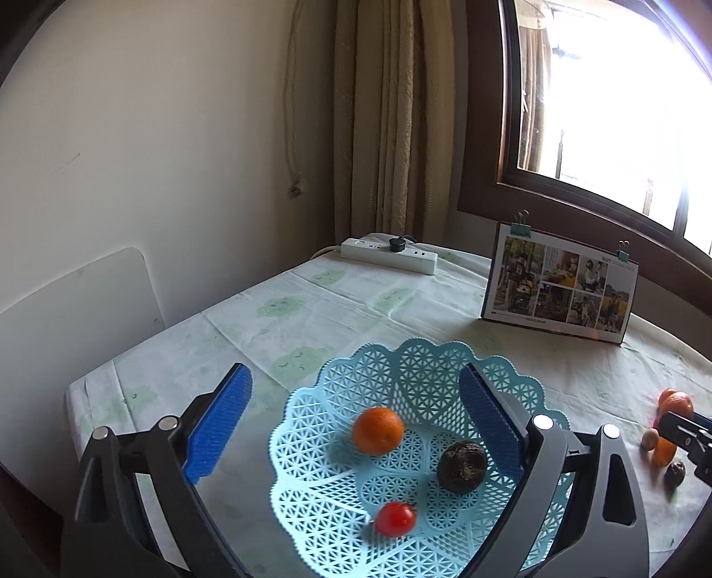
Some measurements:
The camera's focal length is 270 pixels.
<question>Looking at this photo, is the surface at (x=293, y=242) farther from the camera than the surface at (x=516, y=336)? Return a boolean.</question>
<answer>True</answer>
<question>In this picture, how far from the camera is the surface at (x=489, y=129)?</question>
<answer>0.64 meters</answer>
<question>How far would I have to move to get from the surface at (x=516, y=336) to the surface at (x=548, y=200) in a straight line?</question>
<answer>0.54 meters</answer>
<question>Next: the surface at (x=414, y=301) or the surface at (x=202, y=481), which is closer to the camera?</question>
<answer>The surface at (x=202, y=481)</answer>
